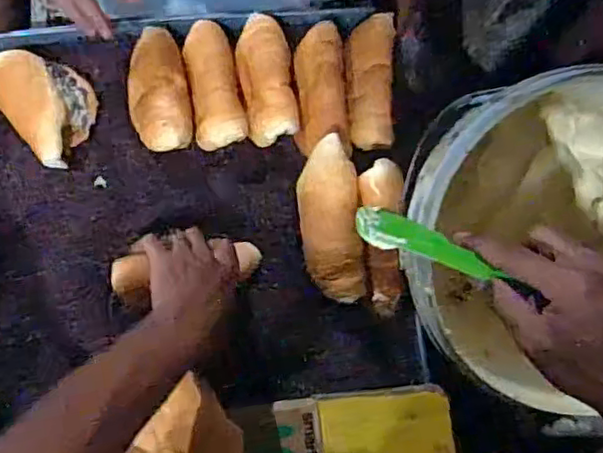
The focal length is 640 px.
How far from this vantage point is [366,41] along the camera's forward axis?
26.45 inches

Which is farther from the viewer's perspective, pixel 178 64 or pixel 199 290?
pixel 178 64

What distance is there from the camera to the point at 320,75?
66.1cm

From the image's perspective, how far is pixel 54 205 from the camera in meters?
0.632

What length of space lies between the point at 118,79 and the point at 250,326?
30.8 cm

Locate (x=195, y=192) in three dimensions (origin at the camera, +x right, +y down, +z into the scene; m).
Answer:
(-0.111, -0.035, 0.661)

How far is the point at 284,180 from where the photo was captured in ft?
2.142

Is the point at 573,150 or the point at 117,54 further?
the point at 573,150

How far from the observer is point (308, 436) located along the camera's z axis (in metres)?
0.610

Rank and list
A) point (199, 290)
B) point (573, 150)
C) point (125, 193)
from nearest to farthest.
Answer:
1. point (199, 290)
2. point (125, 193)
3. point (573, 150)

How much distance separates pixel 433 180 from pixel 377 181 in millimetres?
50

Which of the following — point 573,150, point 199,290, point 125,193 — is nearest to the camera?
point 199,290

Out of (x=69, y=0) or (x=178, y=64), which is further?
(x=178, y=64)

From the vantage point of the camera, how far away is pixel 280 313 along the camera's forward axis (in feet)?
2.090

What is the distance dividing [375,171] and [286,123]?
0.344 ft

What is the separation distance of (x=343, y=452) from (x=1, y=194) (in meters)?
0.423

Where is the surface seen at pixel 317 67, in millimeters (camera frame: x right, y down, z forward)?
(15, -162, 661)

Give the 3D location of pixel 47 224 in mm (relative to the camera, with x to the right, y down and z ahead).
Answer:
(-255, -2, 625)

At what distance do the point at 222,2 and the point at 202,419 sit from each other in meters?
0.501

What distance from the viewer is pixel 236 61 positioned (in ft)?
2.256

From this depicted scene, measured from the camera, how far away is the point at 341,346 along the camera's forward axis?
2.092 feet

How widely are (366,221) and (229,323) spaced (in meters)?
0.237

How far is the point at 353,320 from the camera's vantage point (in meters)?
0.639
